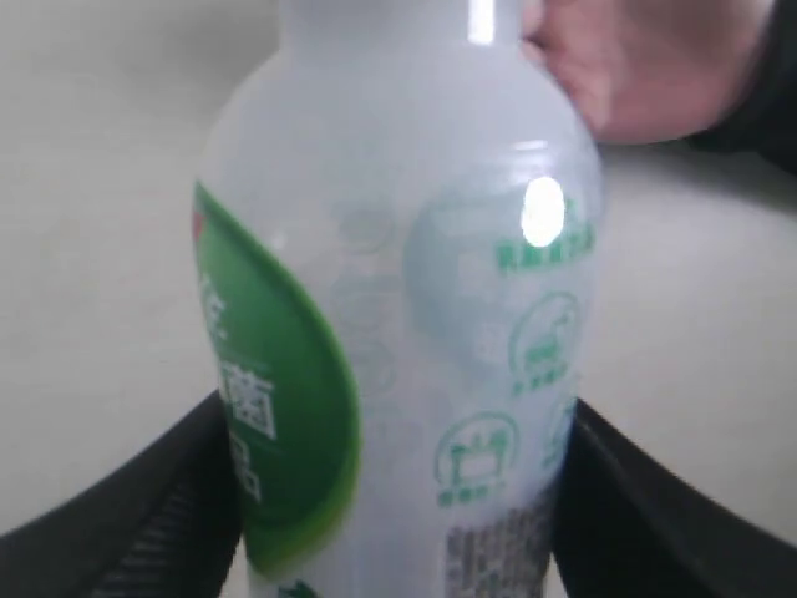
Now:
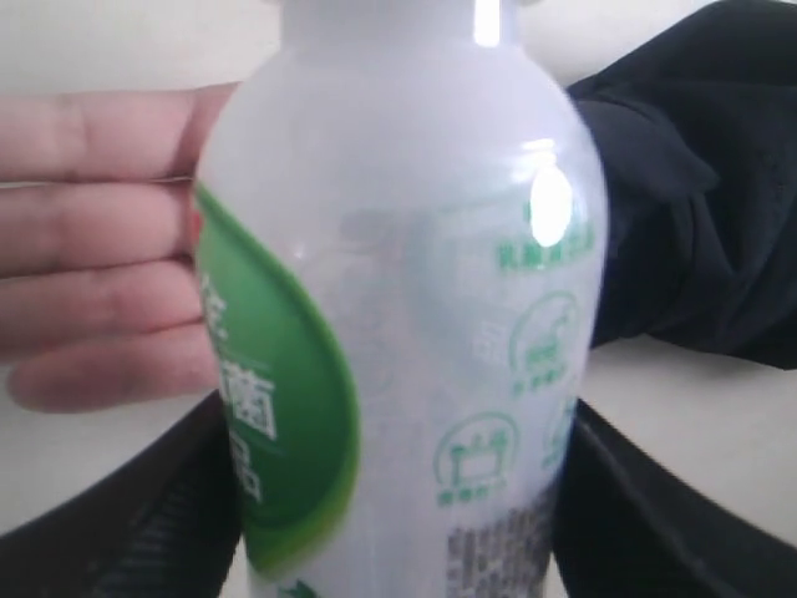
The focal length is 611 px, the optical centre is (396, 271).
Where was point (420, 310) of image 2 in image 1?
moved
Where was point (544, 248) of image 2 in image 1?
moved
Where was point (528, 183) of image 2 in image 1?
moved
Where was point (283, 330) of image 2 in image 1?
moved
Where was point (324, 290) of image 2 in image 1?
moved
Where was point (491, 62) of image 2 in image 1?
moved
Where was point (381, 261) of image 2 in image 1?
moved
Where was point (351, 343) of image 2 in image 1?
moved
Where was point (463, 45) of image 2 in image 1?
moved
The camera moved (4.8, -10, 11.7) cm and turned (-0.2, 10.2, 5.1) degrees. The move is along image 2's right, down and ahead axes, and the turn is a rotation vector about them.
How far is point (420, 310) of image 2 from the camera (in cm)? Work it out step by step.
Same point in image 1: it moved, so can't triangulate
Estimated depth ≈ 7.3 cm
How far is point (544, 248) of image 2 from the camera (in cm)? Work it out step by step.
Same point in image 1: it moved, so can't triangulate
Estimated depth ≈ 7.6 cm
